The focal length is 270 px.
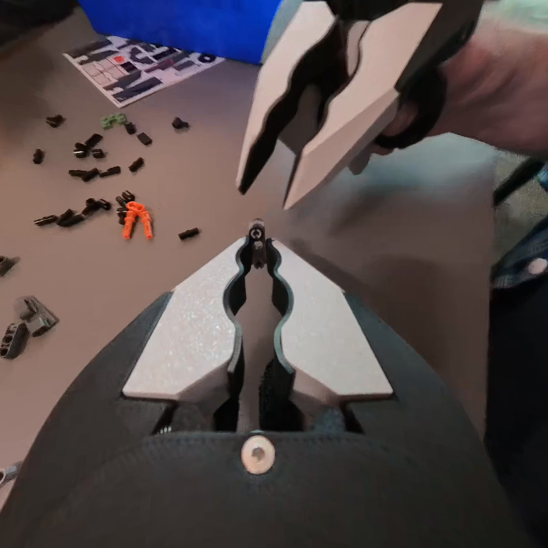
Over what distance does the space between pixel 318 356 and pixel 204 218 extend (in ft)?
0.588

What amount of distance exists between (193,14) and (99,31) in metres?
0.164

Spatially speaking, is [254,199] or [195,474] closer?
[195,474]

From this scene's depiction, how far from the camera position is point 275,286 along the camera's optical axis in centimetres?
10.6

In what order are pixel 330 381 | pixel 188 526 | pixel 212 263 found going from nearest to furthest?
pixel 188 526
pixel 330 381
pixel 212 263

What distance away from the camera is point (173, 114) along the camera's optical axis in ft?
0.917

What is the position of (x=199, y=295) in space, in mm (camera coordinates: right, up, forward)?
(-26, -7, 91)

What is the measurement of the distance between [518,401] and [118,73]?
1.568 feet

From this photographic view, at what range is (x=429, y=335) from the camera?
0.186m

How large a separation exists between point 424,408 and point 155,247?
0.661 feet

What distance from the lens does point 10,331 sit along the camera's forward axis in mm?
171

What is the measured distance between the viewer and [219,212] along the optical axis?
0.740ft

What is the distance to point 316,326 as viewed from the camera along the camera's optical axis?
0.270ft

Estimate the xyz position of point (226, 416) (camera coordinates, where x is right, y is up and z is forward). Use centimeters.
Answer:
(-2.9, -8.5, 16.1)

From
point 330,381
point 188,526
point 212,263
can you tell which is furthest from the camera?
point 212,263

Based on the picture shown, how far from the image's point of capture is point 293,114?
139 millimetres

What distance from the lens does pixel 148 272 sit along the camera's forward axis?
0.655ft

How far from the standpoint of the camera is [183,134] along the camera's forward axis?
0.267 m

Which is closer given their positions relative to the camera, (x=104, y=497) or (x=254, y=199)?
(x=104, y=497)

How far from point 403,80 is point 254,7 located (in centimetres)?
25.9

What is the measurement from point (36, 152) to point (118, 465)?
31.9cm

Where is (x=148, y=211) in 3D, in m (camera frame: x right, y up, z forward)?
(-0.108, 0.054, 0.224)

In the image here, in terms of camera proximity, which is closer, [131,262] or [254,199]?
[131,262]
